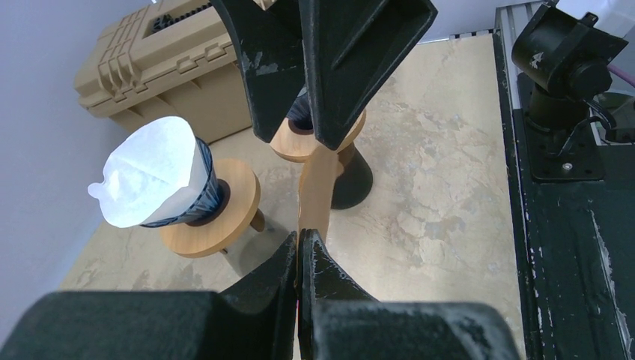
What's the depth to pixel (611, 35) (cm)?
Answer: That's 30.1 cm.
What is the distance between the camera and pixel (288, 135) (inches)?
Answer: The camera is 14.4 in from pixel (288, 135).
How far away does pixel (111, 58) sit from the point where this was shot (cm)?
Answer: Its depth is about 49.7 cm.
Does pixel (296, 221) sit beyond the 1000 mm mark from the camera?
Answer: No.
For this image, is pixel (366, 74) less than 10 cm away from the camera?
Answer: No.
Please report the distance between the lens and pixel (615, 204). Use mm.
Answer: That's 340 mm.
